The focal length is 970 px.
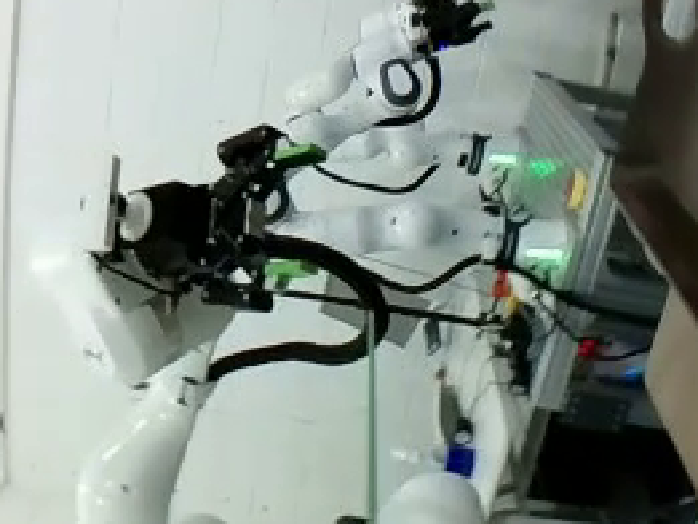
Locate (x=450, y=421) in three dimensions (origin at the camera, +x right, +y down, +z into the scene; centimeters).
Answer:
(28.8, 44.9, 267.6)

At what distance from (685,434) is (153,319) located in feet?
1.716

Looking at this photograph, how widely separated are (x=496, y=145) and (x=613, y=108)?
0.354 meters

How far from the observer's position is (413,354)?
3355mm

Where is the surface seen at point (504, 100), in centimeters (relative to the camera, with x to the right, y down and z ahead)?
(51.9, -54.9, 317.3)

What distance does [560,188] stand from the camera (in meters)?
2.123

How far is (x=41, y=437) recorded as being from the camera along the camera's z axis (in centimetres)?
364.2

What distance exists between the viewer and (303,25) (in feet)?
10.056

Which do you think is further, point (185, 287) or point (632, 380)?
point (632, 380)

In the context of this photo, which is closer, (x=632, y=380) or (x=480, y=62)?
(x=632, y=380)

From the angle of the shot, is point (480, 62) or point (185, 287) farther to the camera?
point (480, 62)

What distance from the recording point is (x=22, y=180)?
3.234 m

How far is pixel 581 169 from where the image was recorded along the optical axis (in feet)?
6.432

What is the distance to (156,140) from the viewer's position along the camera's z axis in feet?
10.474

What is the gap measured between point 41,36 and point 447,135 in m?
1.388

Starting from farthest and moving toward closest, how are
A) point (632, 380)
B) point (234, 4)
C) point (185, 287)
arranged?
1. point (234, 4)
2. point (632, 380)
3. point (185, 287)

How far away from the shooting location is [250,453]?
3.641 meters

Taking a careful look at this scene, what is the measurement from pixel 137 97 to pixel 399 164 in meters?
0.971

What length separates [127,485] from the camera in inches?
38.96

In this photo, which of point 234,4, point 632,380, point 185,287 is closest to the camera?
point 185,287

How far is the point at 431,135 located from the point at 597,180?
974 millimetres

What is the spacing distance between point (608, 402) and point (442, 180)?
997mm

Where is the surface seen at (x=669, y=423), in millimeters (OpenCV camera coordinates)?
(330, 163, 938)
